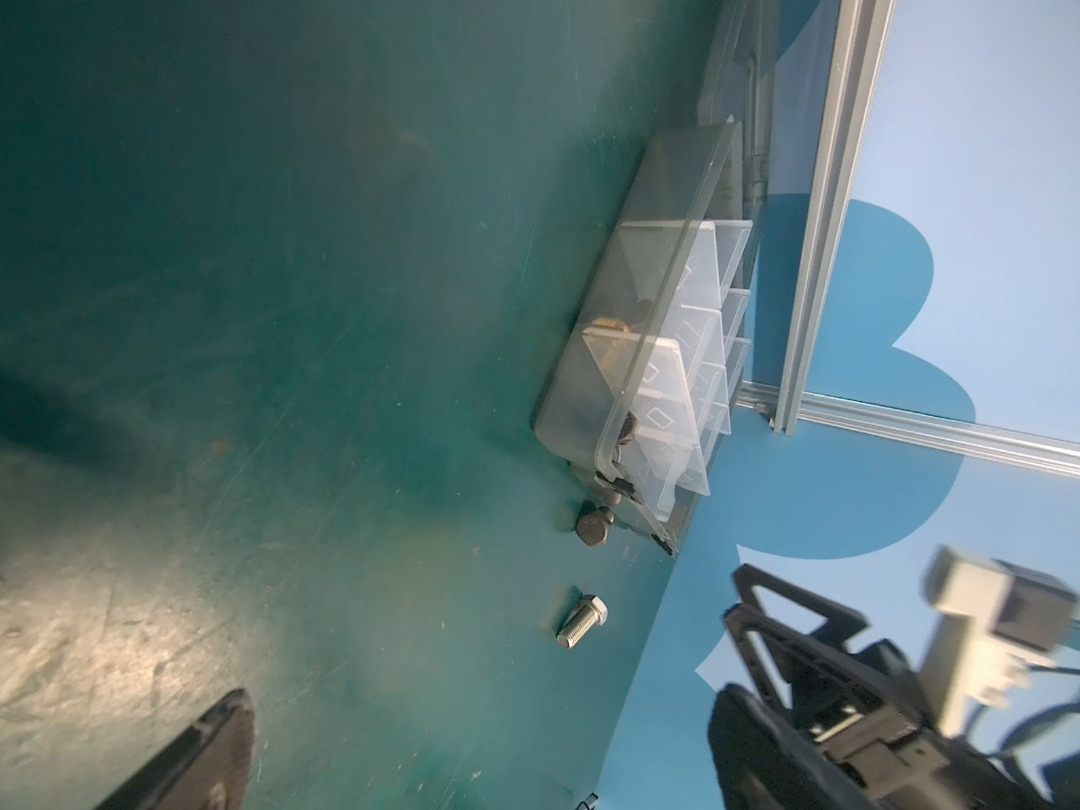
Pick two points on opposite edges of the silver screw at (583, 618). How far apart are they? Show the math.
True size ≈ 5.0 cm
Edge pixels: (559, 643), (602, 600)
Size in pixels = √((602 - 559)² + (643 - 600)²) = 61 px
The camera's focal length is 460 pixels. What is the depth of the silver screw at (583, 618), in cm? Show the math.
Depth = focal length · true size / size in pixels = 460 · 5.0 / 61 = 37.7 cm
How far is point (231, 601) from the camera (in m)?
0.14
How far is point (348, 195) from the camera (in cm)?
13.1
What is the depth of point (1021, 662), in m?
0.21
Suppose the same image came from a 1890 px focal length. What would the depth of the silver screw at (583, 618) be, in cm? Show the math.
Depth = focal length · true size / size in pixels = 1890 · 5.0 / 61 = 154.9 cm
